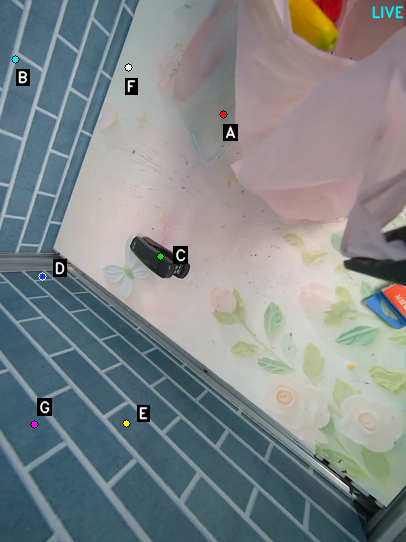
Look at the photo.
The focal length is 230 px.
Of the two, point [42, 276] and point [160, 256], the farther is point [42, 276].
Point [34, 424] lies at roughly 11 inches from the camera.
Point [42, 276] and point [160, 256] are 13 inches apart.
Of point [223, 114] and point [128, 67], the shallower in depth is point [223, 114].
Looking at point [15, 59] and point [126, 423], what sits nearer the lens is point [126, 423].
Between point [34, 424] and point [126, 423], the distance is 4 inches.
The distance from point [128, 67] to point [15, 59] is 7 inches.
